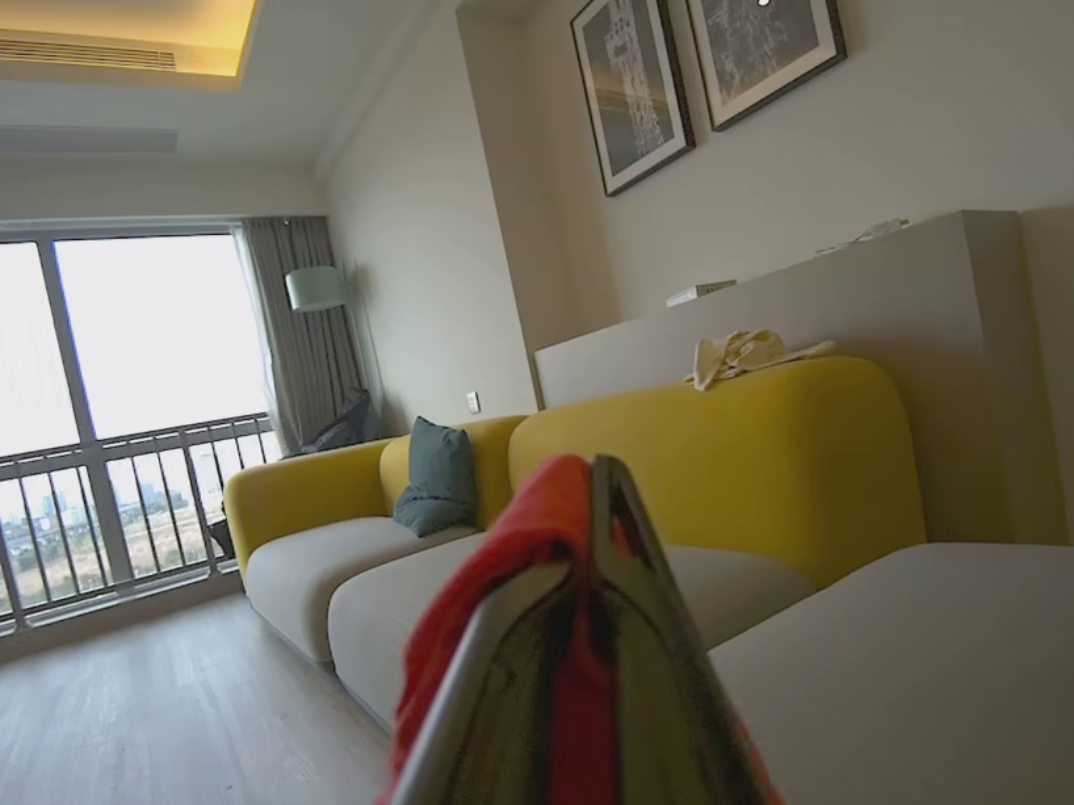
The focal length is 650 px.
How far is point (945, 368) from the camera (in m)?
1.13
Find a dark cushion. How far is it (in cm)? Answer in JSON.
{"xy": [437, 500], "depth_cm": 195.2}
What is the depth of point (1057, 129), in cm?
117.6
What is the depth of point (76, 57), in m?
2.50
